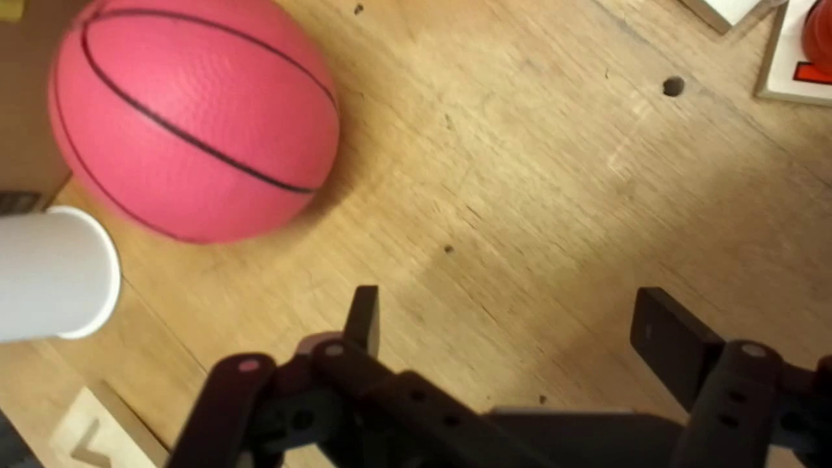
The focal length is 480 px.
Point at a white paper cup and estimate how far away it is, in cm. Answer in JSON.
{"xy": [59, 257], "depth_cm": 28.2}
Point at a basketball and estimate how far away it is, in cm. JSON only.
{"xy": [195, 104], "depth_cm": 16.8}
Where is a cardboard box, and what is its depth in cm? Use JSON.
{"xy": [33, 168], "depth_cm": 29.3}
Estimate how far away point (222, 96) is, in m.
0.172
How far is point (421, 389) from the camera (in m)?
0.094
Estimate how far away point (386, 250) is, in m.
0.266
